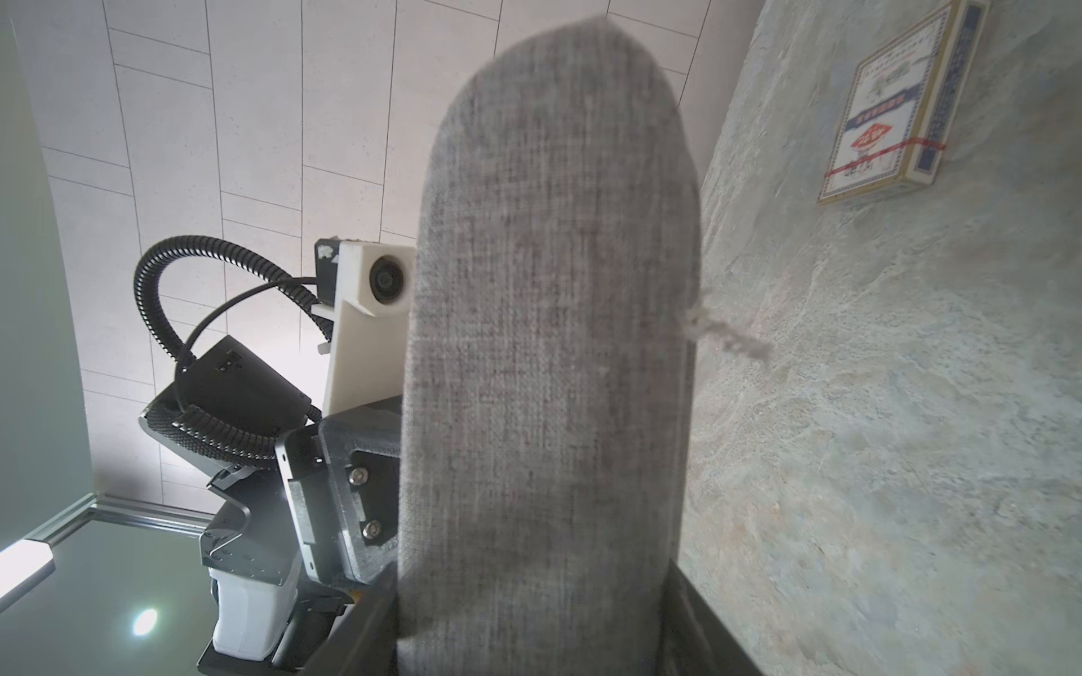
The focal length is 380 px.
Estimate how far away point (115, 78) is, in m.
0.542
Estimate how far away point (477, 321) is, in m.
0.068
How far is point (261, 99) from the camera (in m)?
0.547
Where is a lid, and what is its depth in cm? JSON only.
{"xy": [550, 294], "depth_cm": 6.4}
